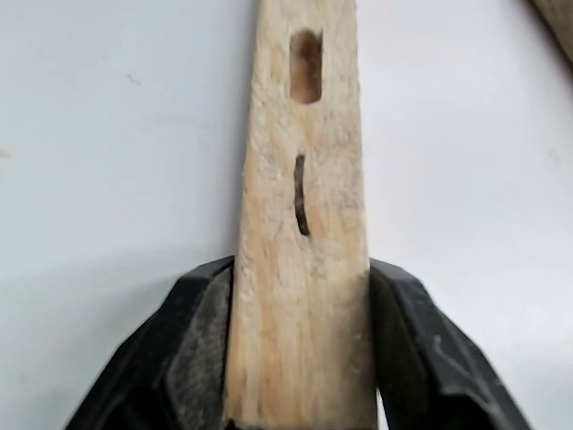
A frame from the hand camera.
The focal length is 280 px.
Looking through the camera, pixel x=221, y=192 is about 11.3 centimeters away.
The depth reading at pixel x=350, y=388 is 6.9 centimeters.
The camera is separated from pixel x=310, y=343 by 7.3 centimeters.
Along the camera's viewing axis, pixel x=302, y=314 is 7.6 centimeters out.
